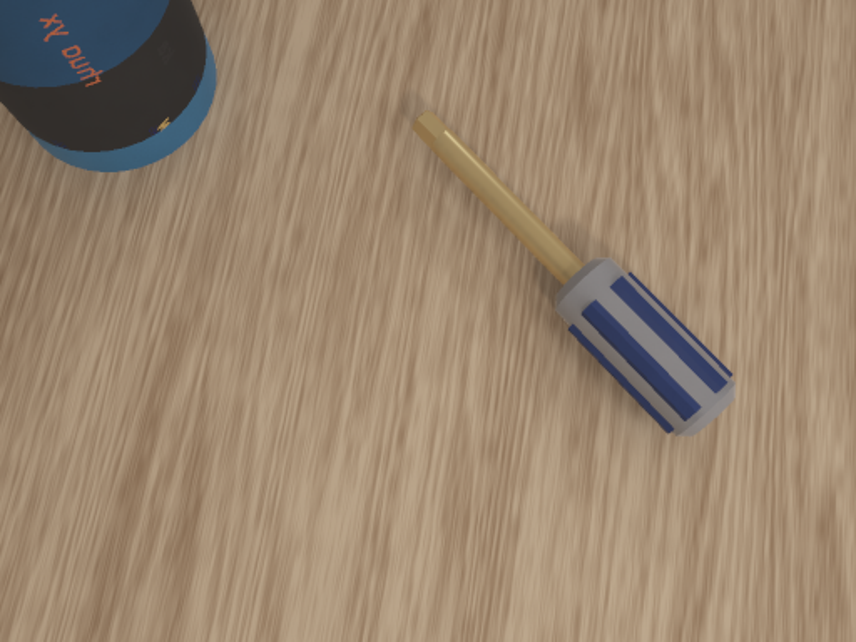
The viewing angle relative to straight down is 16 deg.
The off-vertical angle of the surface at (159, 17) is 0 deg.
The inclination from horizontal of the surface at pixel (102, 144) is 89 deg.
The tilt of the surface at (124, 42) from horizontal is 90 deg.
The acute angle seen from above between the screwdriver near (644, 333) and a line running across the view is 49 deg.
